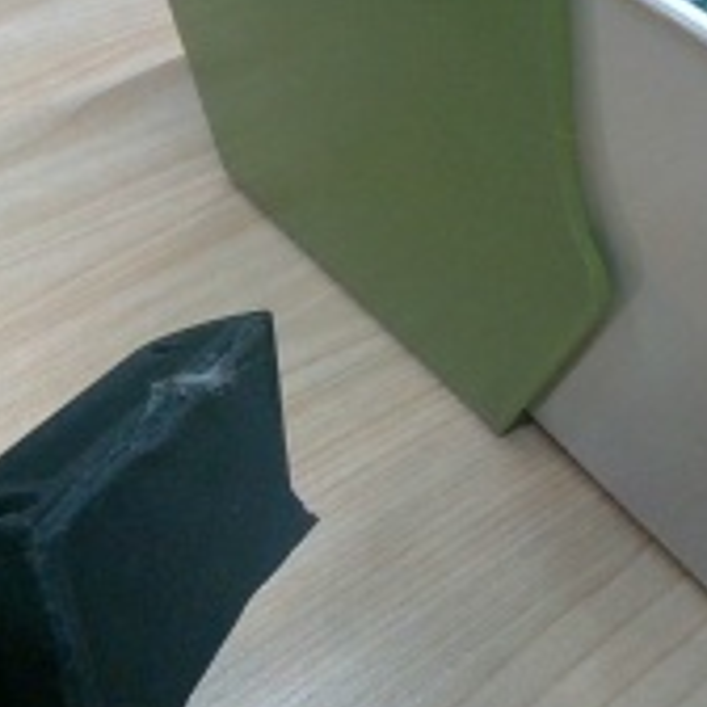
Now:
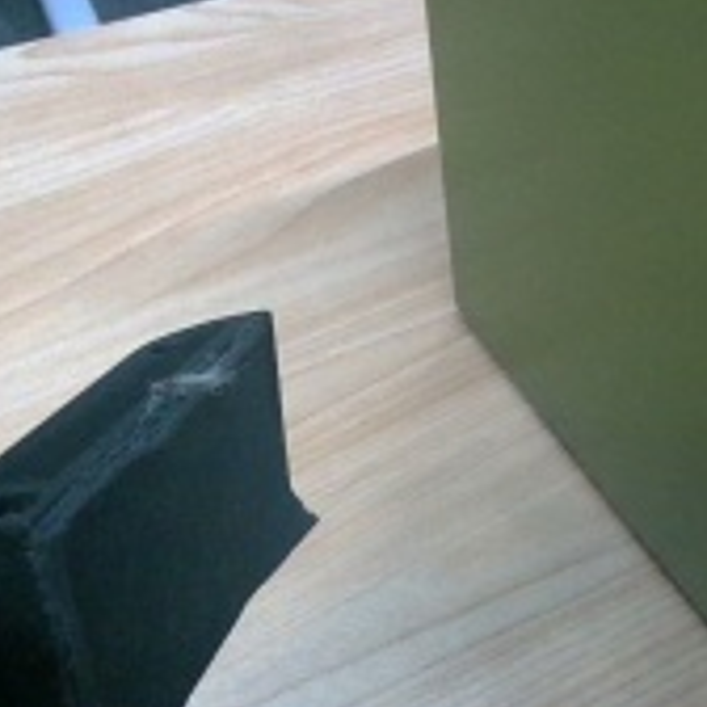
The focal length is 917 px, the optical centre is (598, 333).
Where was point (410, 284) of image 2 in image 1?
[181, 158]
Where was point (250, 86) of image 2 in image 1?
[27, 9]
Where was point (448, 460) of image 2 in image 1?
[217, 290]
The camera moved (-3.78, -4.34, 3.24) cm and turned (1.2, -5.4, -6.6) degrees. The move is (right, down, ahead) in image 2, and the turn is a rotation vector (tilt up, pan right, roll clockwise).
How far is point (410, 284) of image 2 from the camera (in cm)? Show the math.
In image 1: (181, 158)
Lens distortion: small
With the camera's turn undone = (181, 158) rotated by (-1.2, 5.4, 6.6) degrees = (303, 144)
Disparity in y = 144 − 284 = -140 px
Pixels from centre = 144 − 333 = -189 px
Depth = (focal length × move down − pixels from centre × move ahead) ÷ disparity = (917 × (-4.34) − (-189) × 3.24) ÷ (-140) = (-3979.78 − (-612.36)) ÷ (-140) = -3367.42 ÷ (-140) = 24.1 cm
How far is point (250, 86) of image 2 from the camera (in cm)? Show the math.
In image 1: (27, 9)
Lens distortion: small
With the camera's turn undone = (27, 9) rotated by (-1.2, 5.4, 6.6) degrees = (181, -9)
Disparity in y = -9 − 86 = -95 px
Pixels from centre = -9 − 333 = -342 px
Depth = (focal length × move down − pixels from centre × move ahead) ÷ disparity = (917 × (-4.34) − (-342) × 3.24) ÷ (-95) = (-3979.78 − (-1108.08)) ÷ (-95) = -2871.7 ÷ (-95) = 30.2 cm
